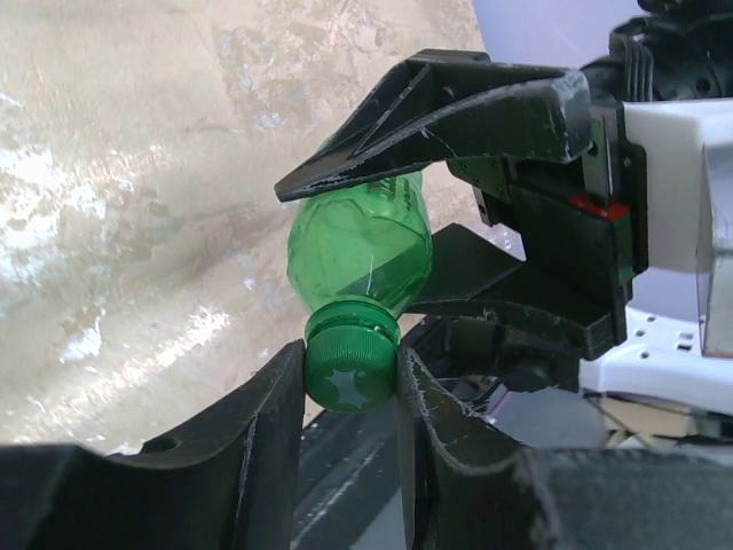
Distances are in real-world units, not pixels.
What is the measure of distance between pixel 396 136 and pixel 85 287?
0.21m

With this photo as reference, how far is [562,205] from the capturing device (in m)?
0.15

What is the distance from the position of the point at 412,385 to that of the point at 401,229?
8.0cm

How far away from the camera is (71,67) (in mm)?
257

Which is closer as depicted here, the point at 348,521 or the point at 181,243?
the point at 181,243

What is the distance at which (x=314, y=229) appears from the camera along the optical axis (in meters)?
0.17

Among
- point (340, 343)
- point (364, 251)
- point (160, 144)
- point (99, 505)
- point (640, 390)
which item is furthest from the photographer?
point (640, 390)

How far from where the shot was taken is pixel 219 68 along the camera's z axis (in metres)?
0.32

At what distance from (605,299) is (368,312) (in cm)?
8.8

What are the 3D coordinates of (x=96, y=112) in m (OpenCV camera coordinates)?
(-0.166, -0.099, 0.264)

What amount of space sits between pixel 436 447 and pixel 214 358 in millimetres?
269

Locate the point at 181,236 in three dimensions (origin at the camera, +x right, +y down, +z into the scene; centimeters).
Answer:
(-12.8, -2.8, 29.5)

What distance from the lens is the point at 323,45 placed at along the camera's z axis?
38.9 centimetres

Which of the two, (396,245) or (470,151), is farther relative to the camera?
(396,245)

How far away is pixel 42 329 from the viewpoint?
241mm

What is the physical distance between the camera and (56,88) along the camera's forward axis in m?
0.25

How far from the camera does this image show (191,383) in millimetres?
295
